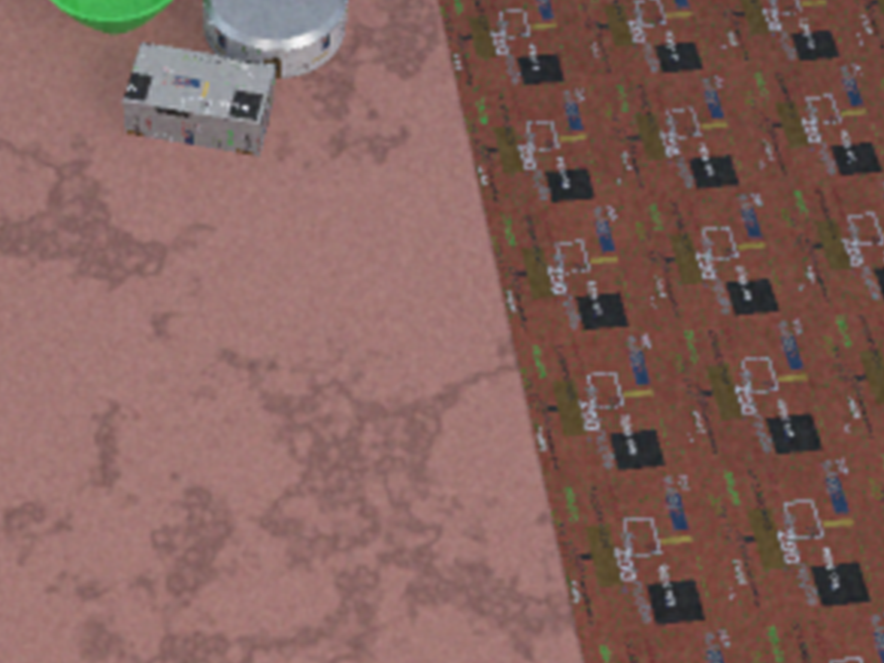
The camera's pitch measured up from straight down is 31°.
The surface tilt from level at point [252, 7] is 0°.
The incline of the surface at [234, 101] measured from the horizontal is 1°.
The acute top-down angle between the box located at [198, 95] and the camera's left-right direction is 9°.
